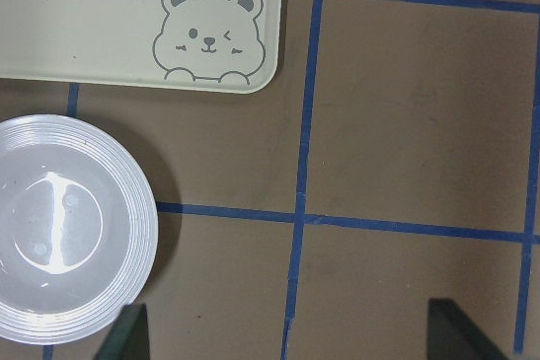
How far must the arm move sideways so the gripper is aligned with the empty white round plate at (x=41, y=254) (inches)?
9.0 inches left.
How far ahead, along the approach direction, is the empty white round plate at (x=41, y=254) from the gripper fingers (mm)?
304 millimetres.
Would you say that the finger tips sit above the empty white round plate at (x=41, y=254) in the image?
No.
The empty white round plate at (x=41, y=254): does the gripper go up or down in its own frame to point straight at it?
Down.
